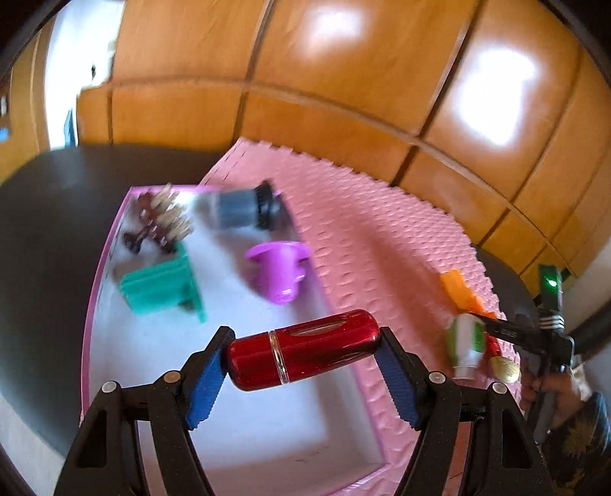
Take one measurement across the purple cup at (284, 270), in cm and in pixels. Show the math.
Actual size ≈ 5.2 cm
Opposite edges: (272, 241), (295, 297)
Apparent size = sqrt((295 - 272)^2 + (297 - 241)^2) = 61 px
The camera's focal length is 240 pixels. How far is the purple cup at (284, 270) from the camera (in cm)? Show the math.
Depth = focal length * actual size / apparent size = 240 * 5.2 / 61 = 20.5 cm
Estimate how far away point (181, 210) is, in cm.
18.6
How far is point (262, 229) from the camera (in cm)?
25.3
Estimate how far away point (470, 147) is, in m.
0.403
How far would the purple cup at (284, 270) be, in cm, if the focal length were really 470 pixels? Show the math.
Depth = focal length * actual size / apparent size = 470 * 5.2 / 61 = 40.1 cm
